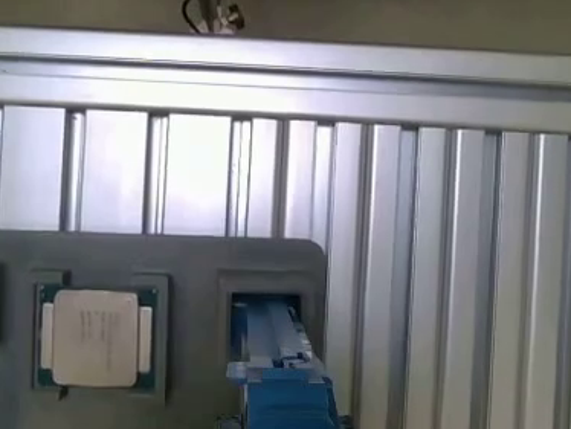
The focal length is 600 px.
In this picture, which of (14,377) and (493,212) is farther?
(493,212)

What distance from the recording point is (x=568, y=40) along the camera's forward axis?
117.8 centimetres

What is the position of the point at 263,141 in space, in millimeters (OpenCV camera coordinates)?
(-11, -35, 285)

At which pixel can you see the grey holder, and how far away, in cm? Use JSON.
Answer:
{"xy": [193, 270], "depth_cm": 27.3}

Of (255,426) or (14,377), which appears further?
(14,377)

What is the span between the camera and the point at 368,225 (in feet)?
0.949

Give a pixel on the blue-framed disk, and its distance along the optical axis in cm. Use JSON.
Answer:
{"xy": [283, 414], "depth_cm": 13.0}

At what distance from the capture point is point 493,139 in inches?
11.66

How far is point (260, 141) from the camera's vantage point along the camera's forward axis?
28.5cm

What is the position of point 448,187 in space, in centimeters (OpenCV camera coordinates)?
(7.7, -1.3, 29.3)

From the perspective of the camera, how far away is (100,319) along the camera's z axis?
256 mm

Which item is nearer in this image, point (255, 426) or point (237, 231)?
point (255, 426)

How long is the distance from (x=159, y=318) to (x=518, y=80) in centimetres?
20.2

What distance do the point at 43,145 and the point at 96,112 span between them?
0.030m

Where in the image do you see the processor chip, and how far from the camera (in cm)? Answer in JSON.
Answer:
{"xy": [96, 336], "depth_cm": 25.6}

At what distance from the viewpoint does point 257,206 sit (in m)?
0.284

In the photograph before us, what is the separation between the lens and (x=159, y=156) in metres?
0.281

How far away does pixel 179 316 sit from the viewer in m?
0.273

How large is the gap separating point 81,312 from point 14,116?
0.099 m

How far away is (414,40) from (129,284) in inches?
39.48
